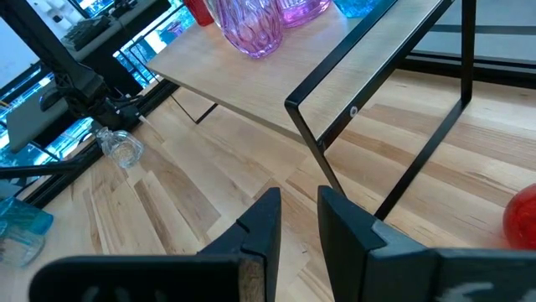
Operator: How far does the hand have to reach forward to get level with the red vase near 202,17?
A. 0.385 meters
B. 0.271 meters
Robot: A.
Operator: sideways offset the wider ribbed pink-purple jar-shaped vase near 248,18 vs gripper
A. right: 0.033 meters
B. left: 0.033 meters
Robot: B.
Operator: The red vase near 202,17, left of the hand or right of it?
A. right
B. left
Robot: B.
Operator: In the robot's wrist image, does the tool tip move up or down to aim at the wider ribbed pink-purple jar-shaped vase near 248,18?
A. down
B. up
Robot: B.
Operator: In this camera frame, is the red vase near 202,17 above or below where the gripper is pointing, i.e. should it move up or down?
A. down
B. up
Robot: B.
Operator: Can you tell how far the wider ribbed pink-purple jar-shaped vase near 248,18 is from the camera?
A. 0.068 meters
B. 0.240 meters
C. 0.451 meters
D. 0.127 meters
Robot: B.
